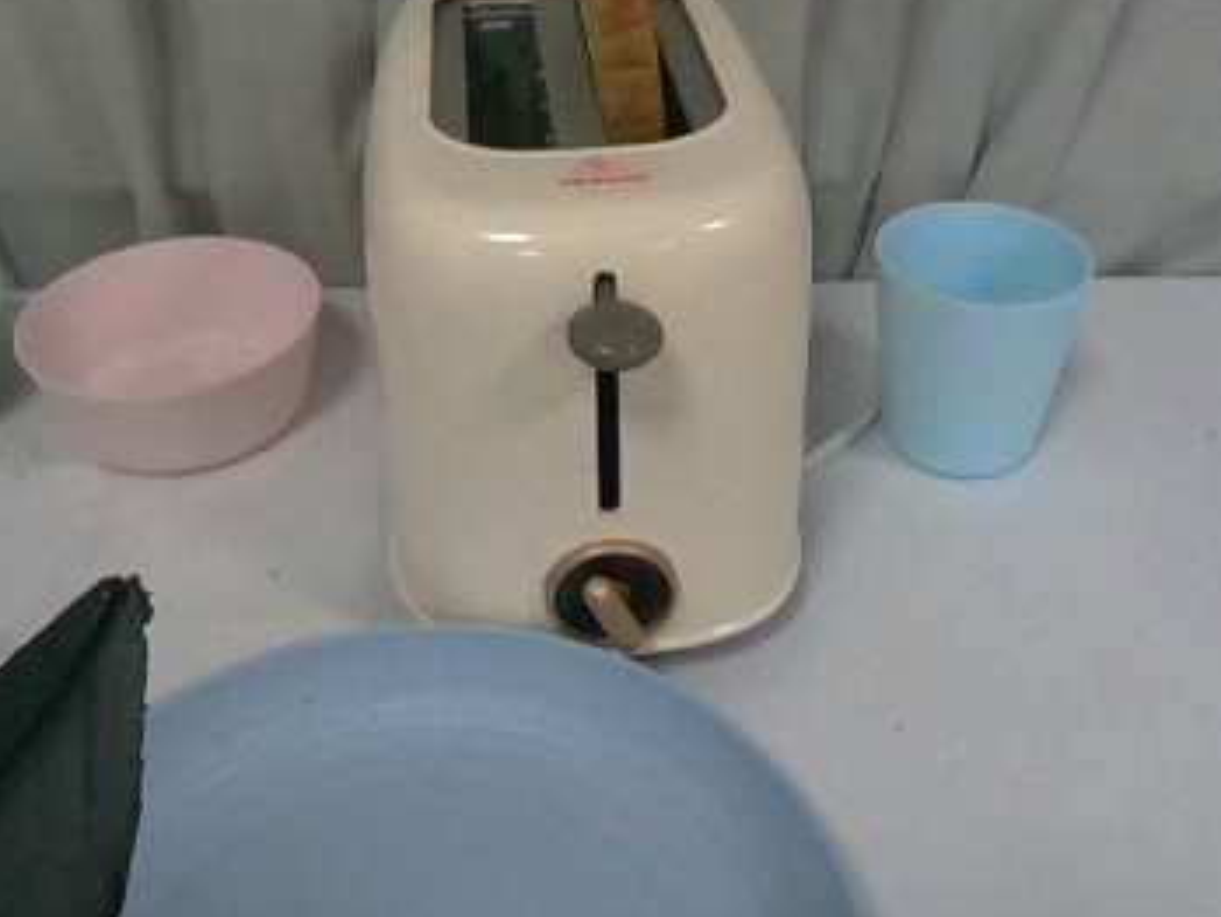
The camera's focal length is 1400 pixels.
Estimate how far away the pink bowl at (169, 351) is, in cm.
53.6
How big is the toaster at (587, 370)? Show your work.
Real span ≈ 18.3 cm
Opposite edges: (587, 64), (587, 638)
Span in the image = 638 − 64 = 574 px
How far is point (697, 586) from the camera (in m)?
0.414
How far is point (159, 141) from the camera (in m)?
0.580
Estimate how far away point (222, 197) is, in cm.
59.2
